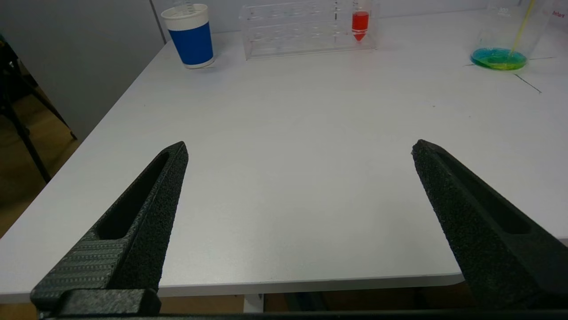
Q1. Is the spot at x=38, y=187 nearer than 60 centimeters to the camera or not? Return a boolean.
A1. False

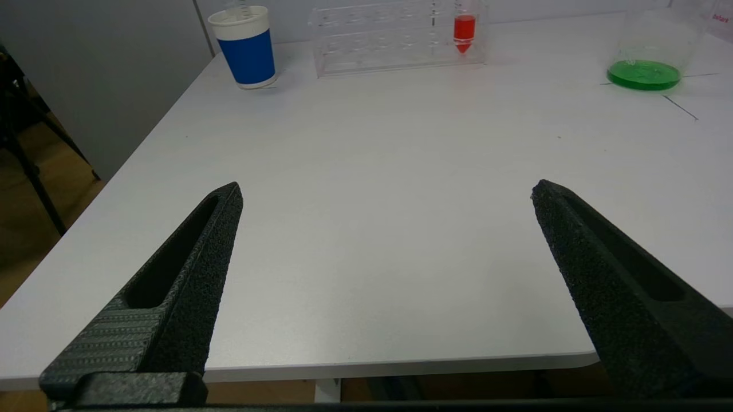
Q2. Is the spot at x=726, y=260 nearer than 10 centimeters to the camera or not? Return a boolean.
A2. False

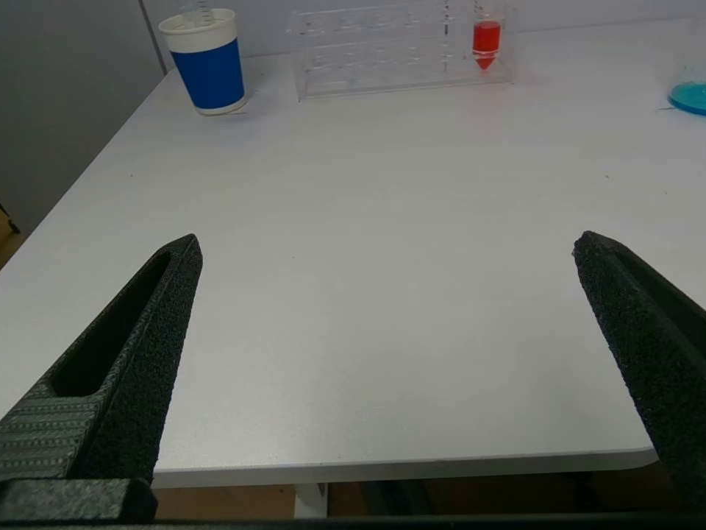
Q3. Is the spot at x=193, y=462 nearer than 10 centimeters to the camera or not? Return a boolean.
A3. False

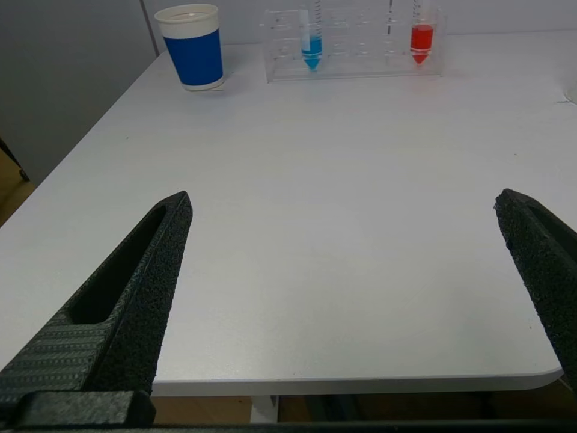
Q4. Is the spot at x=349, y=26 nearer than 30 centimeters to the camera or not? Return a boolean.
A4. False

